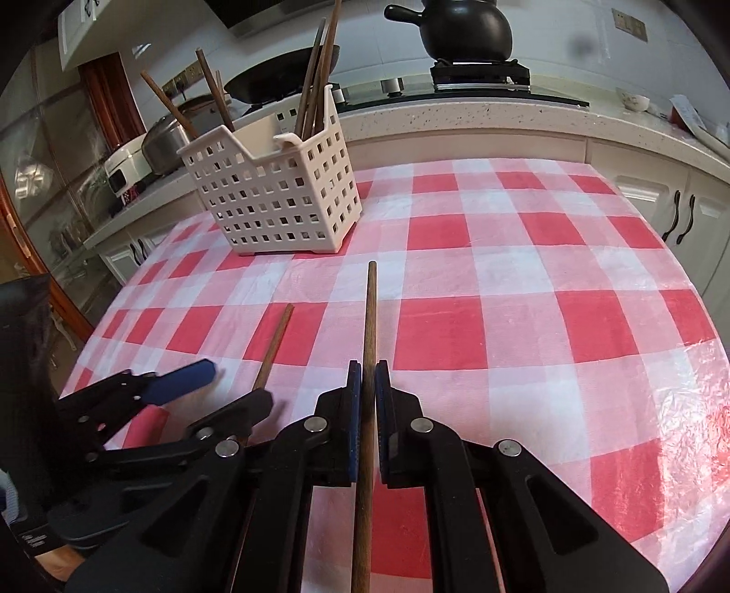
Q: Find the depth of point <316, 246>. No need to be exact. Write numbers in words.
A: Ten inches.
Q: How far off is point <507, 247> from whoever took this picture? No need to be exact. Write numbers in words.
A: Eight inches.
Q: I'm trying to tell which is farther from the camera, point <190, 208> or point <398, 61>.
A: Point <398, 61>.
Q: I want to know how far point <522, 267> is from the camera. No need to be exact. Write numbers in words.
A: Eight inches.
